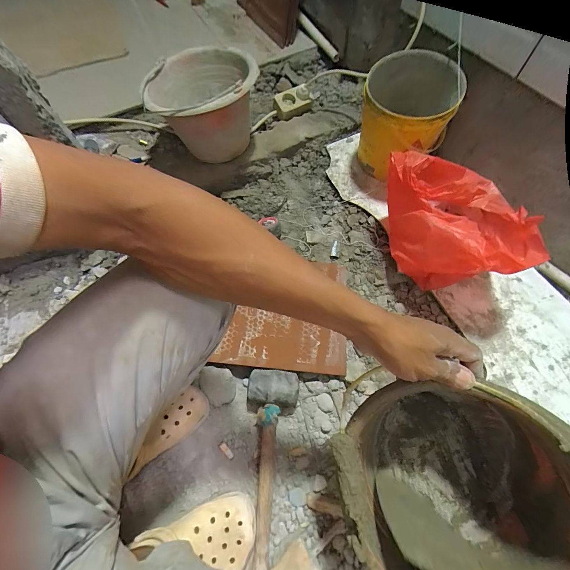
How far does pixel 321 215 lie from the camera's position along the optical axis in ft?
2.374

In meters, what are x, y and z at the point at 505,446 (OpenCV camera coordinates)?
(0.336, 0.247, 0.435)

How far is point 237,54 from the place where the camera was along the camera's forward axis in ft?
2.053

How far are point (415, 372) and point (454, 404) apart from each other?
279mm

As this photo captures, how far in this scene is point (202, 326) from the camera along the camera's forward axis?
28.1cm

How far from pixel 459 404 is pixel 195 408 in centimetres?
45.6

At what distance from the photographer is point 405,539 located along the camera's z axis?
0.310 metres

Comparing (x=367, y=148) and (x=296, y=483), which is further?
(x=367, y=148)

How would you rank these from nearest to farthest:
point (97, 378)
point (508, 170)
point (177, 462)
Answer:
point (97, 378)
point (177, 462)
point (508, 170)

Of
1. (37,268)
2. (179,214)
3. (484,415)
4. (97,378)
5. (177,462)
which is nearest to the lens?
(179,214)

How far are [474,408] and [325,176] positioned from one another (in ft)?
1.966

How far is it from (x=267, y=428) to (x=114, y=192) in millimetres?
466

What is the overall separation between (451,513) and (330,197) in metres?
0.651

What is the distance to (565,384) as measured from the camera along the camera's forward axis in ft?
1.646

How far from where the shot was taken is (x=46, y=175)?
0.542 feet

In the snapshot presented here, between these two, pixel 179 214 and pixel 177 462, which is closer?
pixel 179 214

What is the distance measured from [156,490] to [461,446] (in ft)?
1.675

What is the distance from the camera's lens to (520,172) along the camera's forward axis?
0.572 meters

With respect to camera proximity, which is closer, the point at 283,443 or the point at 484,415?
the point at 484,415

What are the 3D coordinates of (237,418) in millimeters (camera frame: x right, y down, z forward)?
(-95, 265, 568)

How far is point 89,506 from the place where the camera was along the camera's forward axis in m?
0.300

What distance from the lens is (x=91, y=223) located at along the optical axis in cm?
19.3

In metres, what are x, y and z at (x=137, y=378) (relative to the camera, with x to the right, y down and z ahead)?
(-0.143, 0.090, 0.274)
